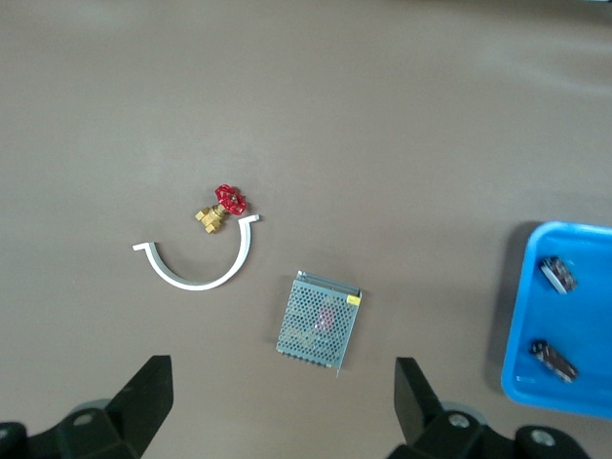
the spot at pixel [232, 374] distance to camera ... 60cm.
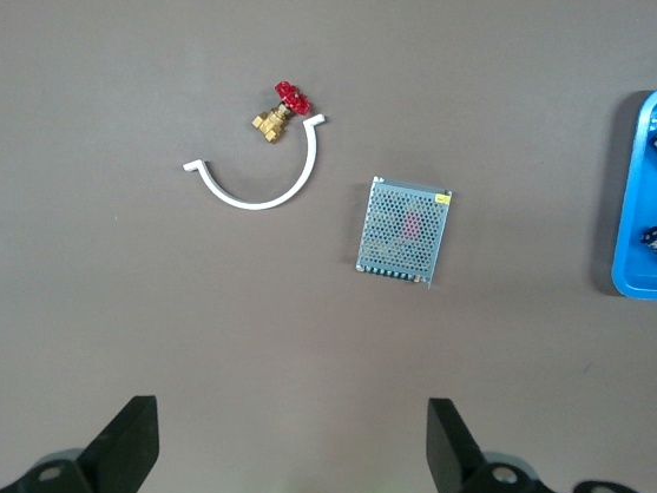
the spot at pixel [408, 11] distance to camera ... 57cm.
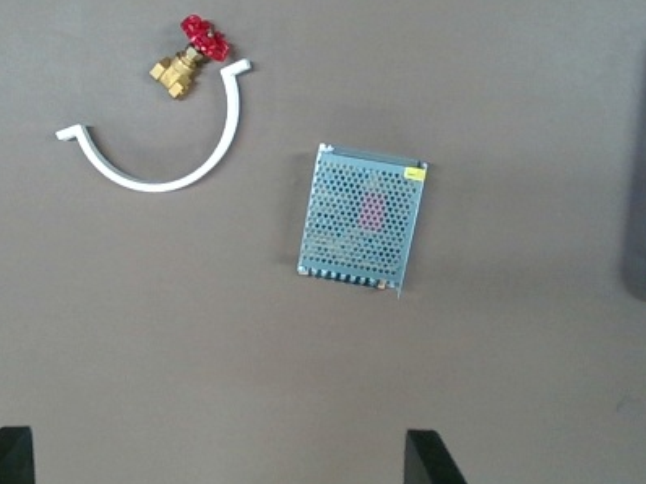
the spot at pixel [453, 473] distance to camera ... 13cm.
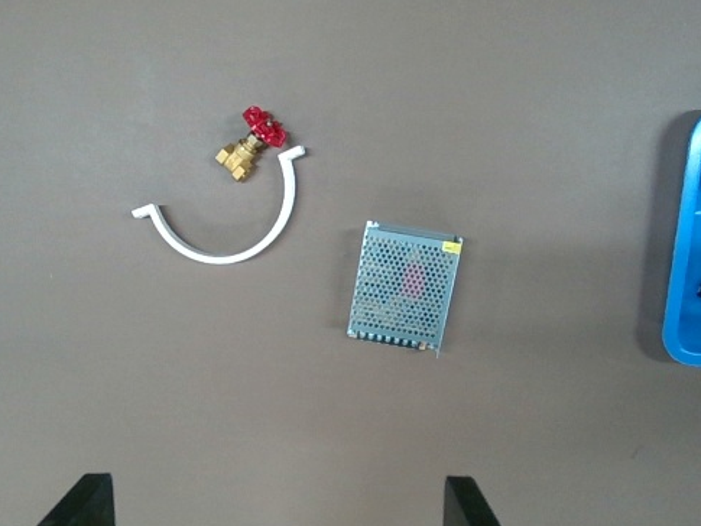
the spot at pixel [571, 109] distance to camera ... 60cm.
